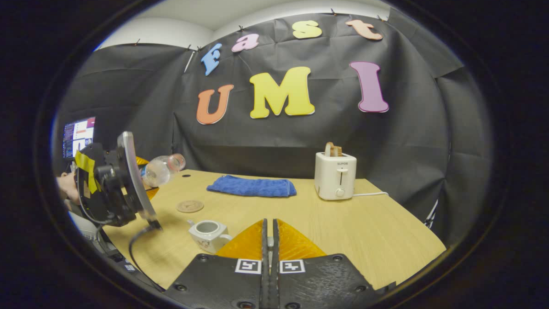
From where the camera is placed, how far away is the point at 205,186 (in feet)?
1.93

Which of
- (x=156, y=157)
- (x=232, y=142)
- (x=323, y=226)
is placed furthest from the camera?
(x=156, y=157)

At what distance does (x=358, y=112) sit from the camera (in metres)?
0.54

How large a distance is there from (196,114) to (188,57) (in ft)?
2.85

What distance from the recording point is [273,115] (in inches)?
28.63

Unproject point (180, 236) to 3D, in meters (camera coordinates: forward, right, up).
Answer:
(0.228, -0.211, -0.211)

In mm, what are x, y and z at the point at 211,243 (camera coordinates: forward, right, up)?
(179, -102, -163)

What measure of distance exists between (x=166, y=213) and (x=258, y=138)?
0.59 m

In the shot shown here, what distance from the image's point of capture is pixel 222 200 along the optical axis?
463mm

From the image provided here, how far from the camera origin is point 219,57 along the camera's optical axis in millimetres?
866

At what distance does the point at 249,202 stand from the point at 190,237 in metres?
0.25

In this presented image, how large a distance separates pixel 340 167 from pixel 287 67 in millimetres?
653

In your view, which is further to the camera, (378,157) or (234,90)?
(234,90)

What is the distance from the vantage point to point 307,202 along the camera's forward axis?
17.75 inches

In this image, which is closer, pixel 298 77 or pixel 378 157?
pixel 378 157

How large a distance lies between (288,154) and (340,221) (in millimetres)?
454

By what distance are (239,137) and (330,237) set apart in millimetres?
708

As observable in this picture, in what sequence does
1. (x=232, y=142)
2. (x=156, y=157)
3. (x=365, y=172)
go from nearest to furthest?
(x=365, y=172) → (x=232, y=142) → (x=156, y=157)

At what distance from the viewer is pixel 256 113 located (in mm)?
766

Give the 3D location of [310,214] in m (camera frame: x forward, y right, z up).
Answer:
(0.368, 0.101, -0.190)

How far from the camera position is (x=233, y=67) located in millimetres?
817

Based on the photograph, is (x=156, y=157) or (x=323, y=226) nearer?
(x=323, y=226)

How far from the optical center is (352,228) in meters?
0.27
